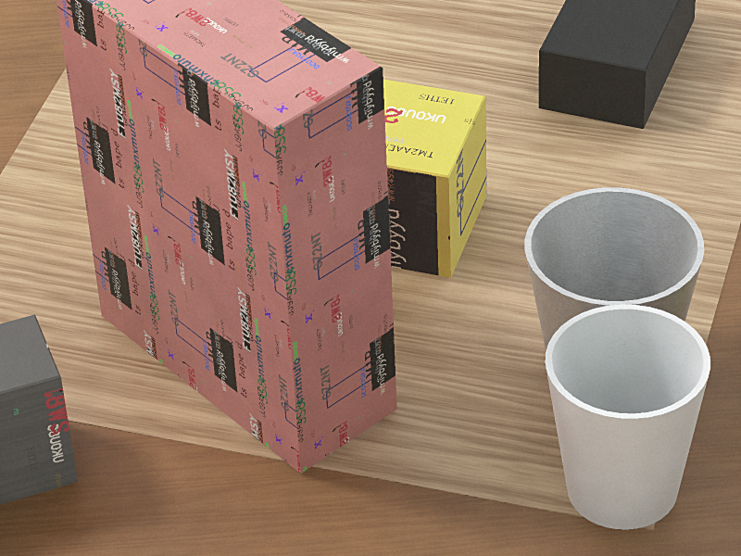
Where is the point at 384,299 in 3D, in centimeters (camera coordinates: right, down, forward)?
(0.7, 1.0, 121.7)

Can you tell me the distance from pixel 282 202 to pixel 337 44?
2.96 inches

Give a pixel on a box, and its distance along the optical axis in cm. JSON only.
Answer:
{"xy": [240, 208], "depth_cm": 115.7}

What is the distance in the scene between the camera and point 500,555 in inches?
47.16

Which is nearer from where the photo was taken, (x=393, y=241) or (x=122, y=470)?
(x=122, y=470)

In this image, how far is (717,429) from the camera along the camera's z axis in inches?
49.33

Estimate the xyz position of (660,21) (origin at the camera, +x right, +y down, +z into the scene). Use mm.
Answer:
(159, -140, 1428)

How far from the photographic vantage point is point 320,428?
1.23m

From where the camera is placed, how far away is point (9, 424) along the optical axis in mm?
1202

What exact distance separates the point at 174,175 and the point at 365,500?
0.586ft

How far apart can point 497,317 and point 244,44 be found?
9.55 inches

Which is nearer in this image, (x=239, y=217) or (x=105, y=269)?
(x=239, y=217)

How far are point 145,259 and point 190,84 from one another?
0.14 m

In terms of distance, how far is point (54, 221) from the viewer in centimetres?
138.5

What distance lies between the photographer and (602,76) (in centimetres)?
141.0

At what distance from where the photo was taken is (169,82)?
1151mm

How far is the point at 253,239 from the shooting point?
3.811 ft
